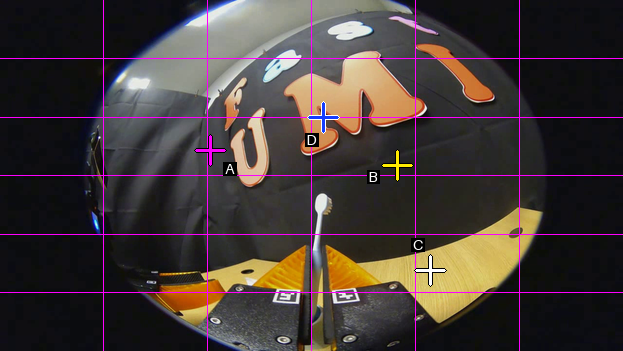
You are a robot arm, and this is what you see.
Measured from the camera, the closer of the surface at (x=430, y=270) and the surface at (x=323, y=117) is the surface at (x=430, y=270).
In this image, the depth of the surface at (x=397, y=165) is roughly 32.1 centimetres.
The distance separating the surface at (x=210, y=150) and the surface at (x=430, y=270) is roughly 112.9 centimetres.
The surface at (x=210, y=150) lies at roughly 80.6 centimetres from the camera.
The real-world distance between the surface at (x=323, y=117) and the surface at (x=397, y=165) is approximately 22.6 centimetres.
